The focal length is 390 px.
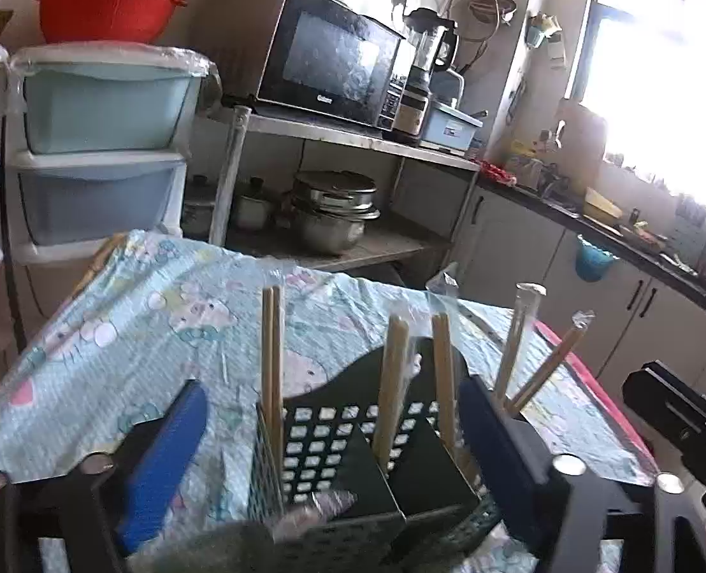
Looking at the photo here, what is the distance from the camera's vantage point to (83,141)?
1.582 ft

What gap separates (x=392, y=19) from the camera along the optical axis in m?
1.26

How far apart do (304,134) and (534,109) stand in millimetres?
1617

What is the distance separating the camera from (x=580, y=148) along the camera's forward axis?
1.68 meters

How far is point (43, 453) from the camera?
0.684ft

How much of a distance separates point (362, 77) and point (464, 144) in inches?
29.88

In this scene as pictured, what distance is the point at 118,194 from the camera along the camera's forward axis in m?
0.56

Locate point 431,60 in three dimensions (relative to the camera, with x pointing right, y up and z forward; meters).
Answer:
(0.245, 0.680, 1.030)

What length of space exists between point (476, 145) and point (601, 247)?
0.69 m

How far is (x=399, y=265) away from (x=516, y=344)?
1428mm

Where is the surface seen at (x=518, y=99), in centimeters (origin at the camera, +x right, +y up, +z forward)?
(89.3, 98.7, 179.3)

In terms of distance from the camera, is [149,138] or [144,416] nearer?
[144,416]

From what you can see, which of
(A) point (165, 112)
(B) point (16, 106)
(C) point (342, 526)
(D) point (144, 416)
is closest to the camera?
(C) point (342, 526)

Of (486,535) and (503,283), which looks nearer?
(486,535)

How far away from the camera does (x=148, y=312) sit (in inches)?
16.15

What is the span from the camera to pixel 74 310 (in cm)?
35.8

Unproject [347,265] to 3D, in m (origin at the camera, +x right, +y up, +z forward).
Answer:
(-0.015, 0.059, 1.113)

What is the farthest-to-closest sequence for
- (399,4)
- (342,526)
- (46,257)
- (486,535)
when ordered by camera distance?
1. (399,4)
2. (46,257)
3. (486,535)
4. (342,526)

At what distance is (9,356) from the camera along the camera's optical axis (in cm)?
52.7

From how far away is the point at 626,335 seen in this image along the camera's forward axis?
4.140ft

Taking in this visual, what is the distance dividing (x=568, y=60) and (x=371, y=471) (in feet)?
7.38

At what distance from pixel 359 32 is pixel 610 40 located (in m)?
1.83

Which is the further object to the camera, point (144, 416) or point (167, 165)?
point (167, 165)
